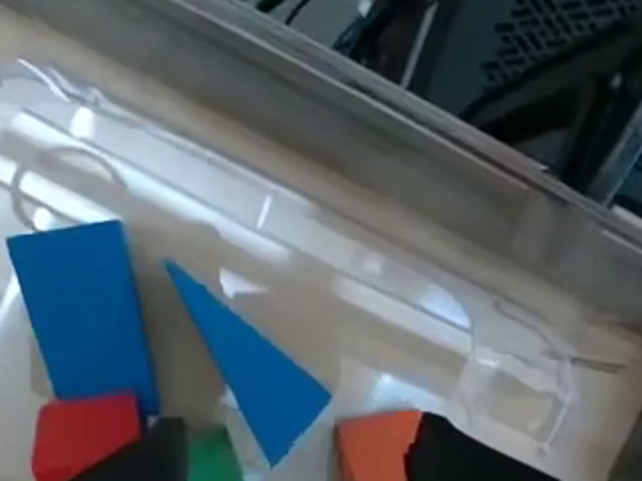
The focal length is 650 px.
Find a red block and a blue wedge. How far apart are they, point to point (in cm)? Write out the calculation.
Red block: at (84, 446), depth ≈ 18.3 cm
Blue wedge: at (249, 374), depth ≈ 18.1 cm
Difference in the image plane ≈ 5.1 cm
Depth difference = 18.3 - 18.1 = 0.2 cm
Total distance = √(difference in the image plane² + depth difference²) = √(5.1² + 0.2²) = 5.1 cm
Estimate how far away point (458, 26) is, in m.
0.49
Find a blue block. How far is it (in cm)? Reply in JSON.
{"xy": [80, 305], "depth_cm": 17.9}
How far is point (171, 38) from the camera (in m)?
0.18
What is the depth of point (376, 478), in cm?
21.1
